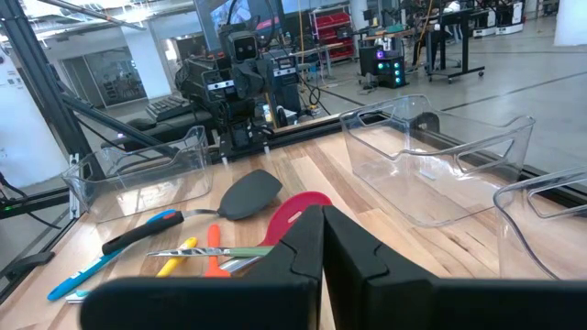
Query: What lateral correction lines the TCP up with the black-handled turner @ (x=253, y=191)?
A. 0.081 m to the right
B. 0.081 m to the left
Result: B
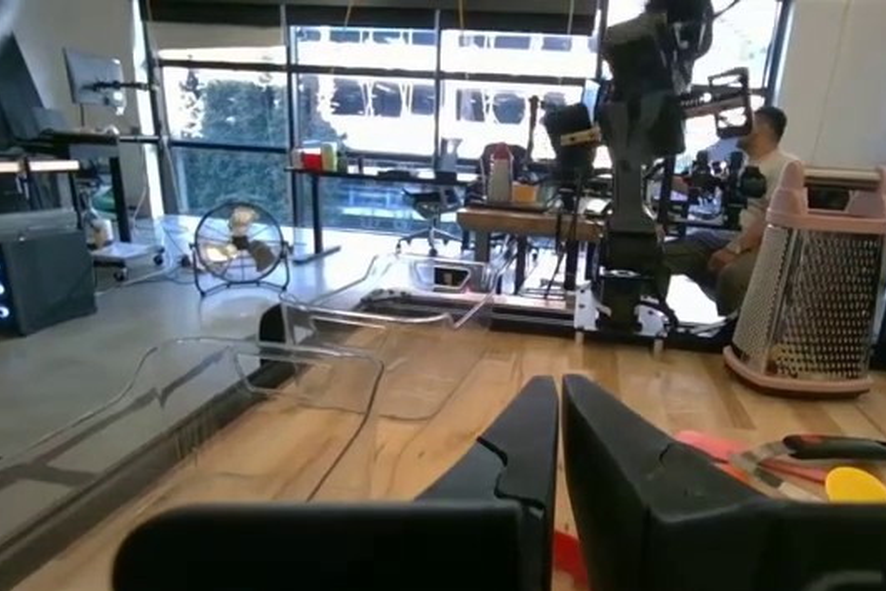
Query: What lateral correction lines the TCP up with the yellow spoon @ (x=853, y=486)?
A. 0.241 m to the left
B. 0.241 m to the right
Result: B
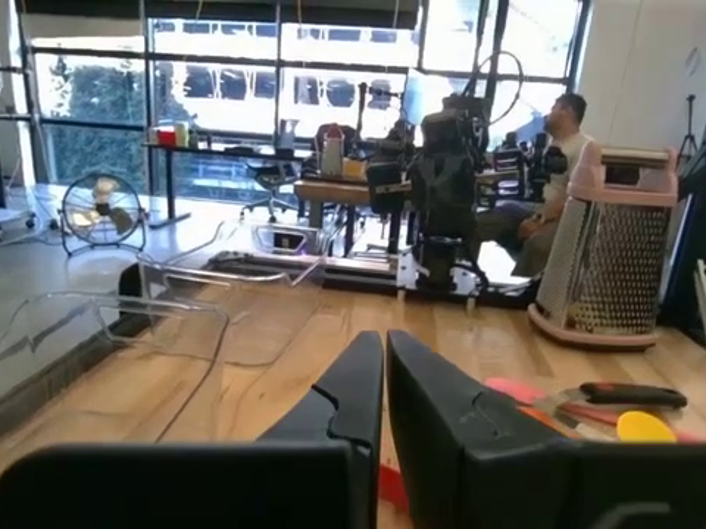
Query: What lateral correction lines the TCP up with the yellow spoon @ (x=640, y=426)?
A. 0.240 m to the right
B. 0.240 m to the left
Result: A
